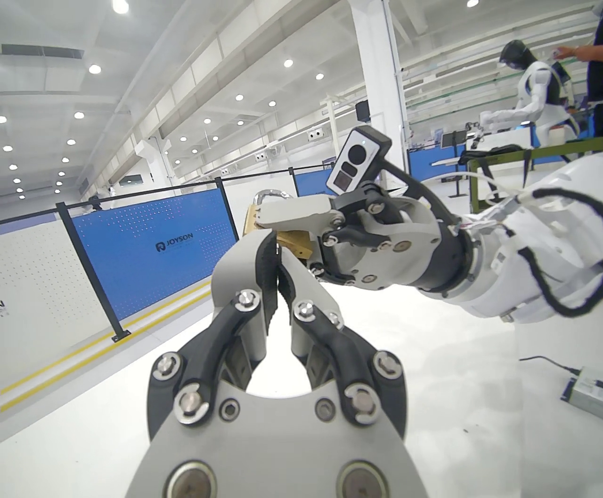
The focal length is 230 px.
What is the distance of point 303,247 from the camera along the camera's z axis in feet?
0.479

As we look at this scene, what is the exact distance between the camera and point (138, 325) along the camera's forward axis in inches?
76.34

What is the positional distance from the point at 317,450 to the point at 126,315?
7.728 ft

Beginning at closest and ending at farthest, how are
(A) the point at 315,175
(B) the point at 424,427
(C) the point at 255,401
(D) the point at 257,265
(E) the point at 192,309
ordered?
(C) the point at 255,401 → (D) the point at 257,265 → (B) the point at 424,427 → (E) the point at 192,309 → (A) the point at 315,175

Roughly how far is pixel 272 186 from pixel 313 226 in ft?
10.679

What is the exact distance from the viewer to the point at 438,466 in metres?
0.191

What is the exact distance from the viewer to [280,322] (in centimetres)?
49.2

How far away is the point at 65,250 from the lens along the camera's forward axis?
1592mm

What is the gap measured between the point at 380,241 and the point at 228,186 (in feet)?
9.095

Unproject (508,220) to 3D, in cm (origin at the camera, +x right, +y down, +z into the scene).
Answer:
(16.7, -2.3, 15.9)

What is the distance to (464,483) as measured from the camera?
0.564 feet

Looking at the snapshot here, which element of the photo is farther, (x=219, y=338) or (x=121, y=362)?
(x=121, y=362)

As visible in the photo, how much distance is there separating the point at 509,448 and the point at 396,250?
23.5 centimetres

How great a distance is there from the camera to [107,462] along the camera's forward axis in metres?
0.259

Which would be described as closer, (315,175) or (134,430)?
(134,430)

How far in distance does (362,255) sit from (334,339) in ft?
0.292

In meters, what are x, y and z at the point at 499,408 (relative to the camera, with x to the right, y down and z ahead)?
(0.233, 0.170, 0.222)

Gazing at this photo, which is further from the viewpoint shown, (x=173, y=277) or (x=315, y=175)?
(x=315, y=175)

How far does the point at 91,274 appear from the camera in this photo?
67.41 inches

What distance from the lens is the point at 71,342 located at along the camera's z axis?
1.611 m

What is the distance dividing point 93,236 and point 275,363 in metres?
2.048

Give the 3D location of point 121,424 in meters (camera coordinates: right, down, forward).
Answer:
(-0.248, 0.261, 0.317)

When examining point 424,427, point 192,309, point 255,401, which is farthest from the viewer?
point 192,309
